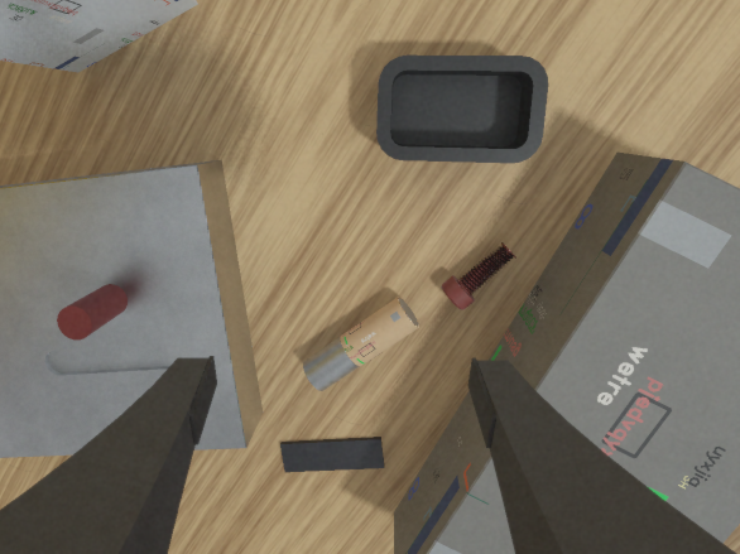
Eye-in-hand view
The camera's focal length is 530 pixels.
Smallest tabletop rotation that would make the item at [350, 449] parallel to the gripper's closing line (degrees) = 8
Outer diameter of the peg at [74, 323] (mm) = 18
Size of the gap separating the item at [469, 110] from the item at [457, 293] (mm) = 44
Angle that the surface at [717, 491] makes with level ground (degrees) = 0
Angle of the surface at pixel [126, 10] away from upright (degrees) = 0
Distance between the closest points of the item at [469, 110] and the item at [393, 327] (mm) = 79
